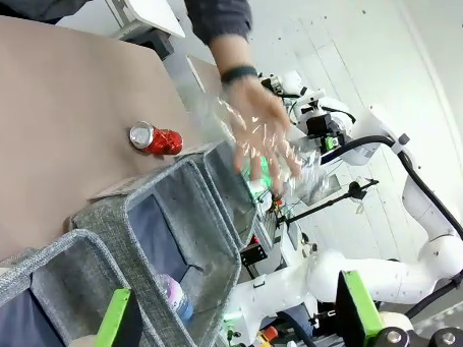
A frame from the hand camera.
What's the red can's width? Roughly is fine. Don't use digits. five centimetres
I want the one farther from the camera, the rectangular grey woven-fabric basket near (72, 276) or the red can. the red can
